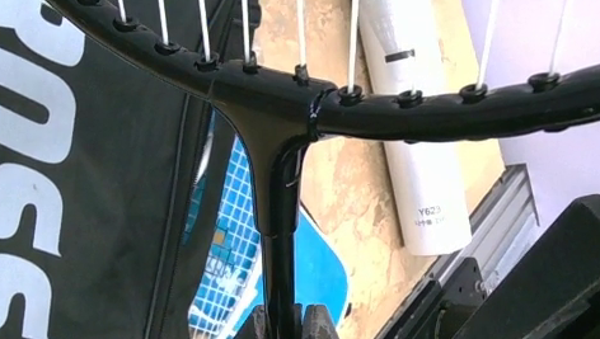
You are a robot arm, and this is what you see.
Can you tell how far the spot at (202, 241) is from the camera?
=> 343 millimetres.
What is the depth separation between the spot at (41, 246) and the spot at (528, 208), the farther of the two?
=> 493 millimetres.
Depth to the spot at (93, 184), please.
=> 280 millimetres.
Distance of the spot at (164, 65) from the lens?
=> 114 millimetres.
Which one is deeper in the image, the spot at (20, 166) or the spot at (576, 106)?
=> The spot at (20, 166).
